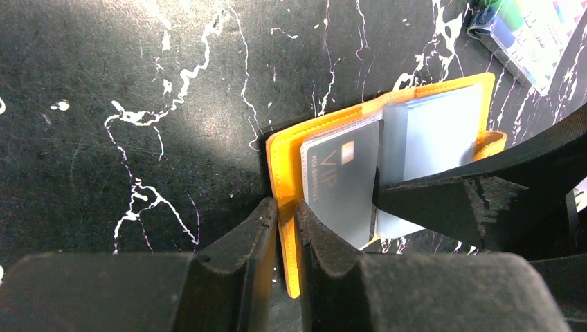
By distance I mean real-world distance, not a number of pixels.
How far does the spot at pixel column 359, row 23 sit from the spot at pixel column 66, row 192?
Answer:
roughly 5.6 inches
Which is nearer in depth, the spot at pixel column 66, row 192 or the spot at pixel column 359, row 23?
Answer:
the spot at pixel column 66, row 192
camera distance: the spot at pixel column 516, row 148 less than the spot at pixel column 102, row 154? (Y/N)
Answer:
N
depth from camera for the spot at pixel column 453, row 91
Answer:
roughly 7.0 inches
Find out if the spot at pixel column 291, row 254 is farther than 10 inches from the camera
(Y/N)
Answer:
N
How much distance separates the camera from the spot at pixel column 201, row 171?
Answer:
roughly 4.9 inches
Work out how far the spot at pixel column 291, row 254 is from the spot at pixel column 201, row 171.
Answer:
roughly 2.7 inches
